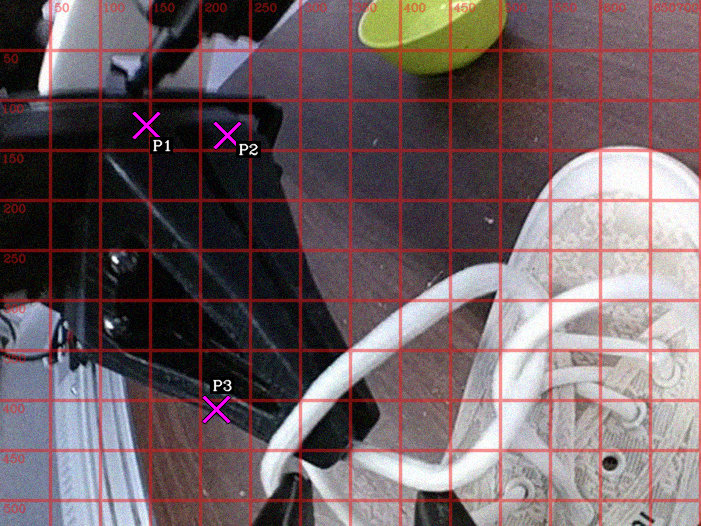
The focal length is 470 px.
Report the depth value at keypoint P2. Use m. Depth: 0.111 meters.
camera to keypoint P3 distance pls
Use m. It's roughly 0.100 meters from the lens.
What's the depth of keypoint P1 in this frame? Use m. It's roughly 0.094 meters from the lens.
